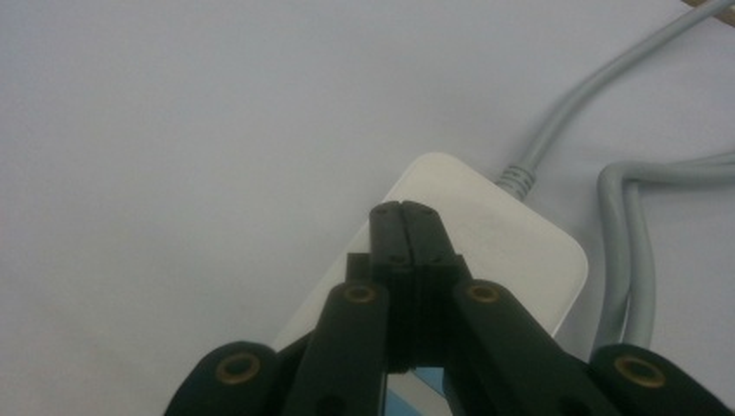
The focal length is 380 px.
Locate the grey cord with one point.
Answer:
[590,92]

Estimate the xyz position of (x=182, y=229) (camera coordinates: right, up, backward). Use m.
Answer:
(-0.077, -0.009, -0.157)

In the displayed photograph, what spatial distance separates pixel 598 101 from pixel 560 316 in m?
0.110

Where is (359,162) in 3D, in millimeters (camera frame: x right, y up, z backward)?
(-3, 20, -165)

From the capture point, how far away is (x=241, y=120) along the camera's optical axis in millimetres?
170

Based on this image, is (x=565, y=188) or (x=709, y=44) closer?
(x=565, y=188)

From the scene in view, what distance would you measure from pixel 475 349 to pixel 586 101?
158mm

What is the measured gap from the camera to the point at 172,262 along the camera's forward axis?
0.153m

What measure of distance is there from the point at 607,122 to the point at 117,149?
0.726 ft

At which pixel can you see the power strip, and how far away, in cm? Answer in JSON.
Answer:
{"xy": [512, 241], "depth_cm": 12.8}

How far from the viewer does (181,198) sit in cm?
16.0

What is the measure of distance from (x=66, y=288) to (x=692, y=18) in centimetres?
30.3

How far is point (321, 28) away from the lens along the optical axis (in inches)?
7.18

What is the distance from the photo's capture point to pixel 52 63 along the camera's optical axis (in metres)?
0.175

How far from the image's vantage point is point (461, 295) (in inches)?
2.80

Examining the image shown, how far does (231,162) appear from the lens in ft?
0.540

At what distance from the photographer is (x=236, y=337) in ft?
0.481

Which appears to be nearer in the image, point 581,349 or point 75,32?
point 581,349
